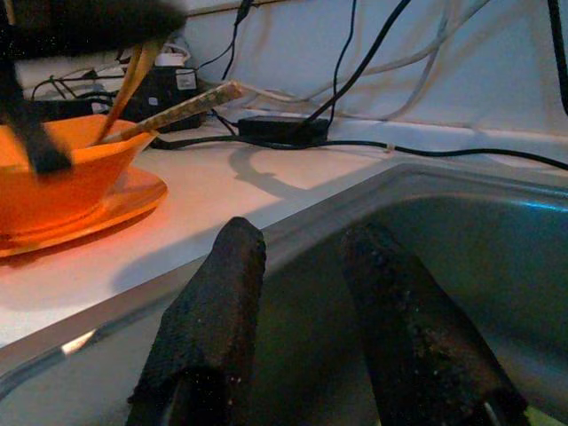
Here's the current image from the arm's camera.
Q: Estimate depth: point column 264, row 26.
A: Roughly 53.5 centimeters.
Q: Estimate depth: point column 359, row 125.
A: Roughly 47.7 centimeters.
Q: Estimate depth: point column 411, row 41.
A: Roughly 39.6 centimeters.
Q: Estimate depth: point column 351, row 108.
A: Roughly 48.6 centimeters.
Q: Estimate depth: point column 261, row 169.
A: Roughly 40.7 centimeters.
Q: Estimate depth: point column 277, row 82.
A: Roughly 55.2 centimeters.
